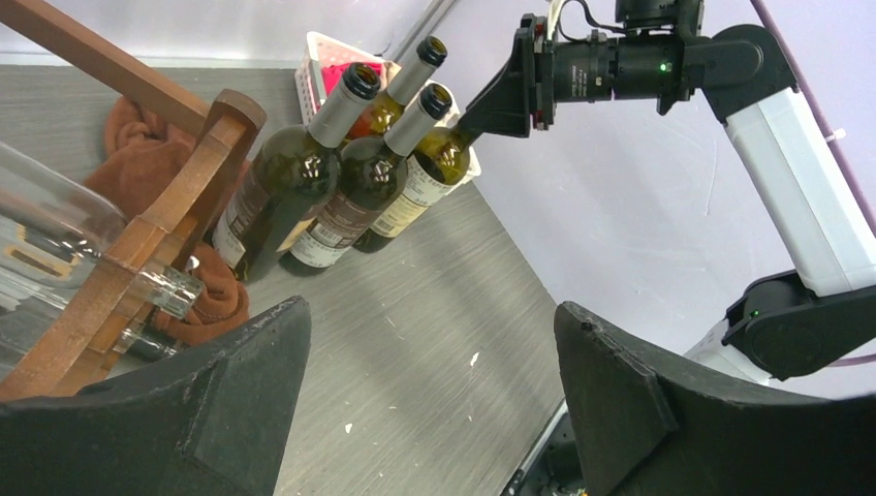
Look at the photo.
If a grasp were aimed at the exact centre of this view, on which side of the gripper would the brown cloth seen at <147, 147> be, left or right? left
Which side border of the image, right or left, has more space between it and the brown cloth seen at <147, 147>? right
